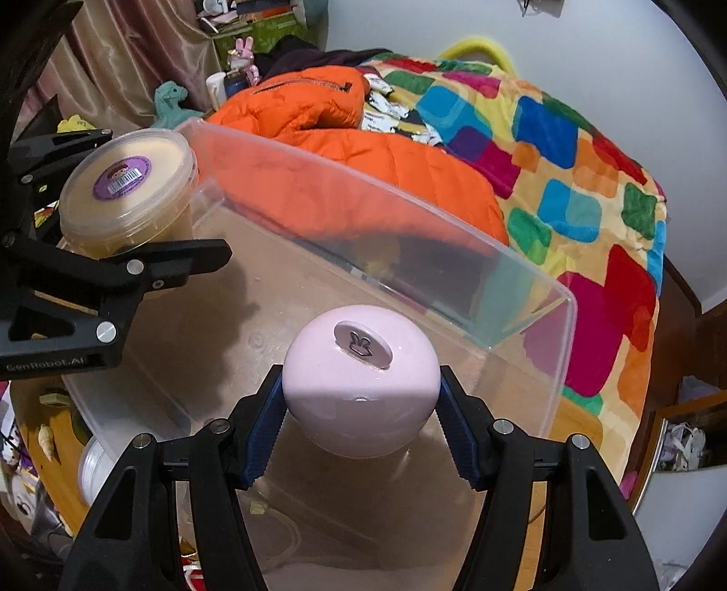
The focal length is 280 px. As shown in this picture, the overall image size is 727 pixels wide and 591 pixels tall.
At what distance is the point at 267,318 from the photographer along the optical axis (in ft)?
0.539

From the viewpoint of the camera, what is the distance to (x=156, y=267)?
8.6cm

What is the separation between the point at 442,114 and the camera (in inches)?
17.03

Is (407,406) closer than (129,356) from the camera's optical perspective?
Yes

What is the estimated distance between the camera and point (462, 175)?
27.2cm

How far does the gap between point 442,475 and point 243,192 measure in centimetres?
22.3

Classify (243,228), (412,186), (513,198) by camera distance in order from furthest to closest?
(513,198) > (412,186) > (243,228)

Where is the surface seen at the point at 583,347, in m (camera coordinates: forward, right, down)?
(0.282, 0.302, 0.060)

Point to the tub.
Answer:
[125,190]

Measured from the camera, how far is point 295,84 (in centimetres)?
25.4

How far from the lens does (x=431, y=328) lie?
0.168 m

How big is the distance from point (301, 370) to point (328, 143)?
0.759ft

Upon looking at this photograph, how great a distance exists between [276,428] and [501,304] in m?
0.118

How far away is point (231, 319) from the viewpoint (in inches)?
6.38

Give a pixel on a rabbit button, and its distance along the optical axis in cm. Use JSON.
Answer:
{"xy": [363, 345], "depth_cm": 8.9}

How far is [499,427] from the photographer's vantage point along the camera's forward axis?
69mm

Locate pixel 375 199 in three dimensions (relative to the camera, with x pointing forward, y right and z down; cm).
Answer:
(12.3, 0.8, -4.7)

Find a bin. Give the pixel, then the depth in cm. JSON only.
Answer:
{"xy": [409, 254], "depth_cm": 14.2}

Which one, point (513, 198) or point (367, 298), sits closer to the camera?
point (367, 298)

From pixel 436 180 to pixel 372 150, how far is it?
0.218 ft
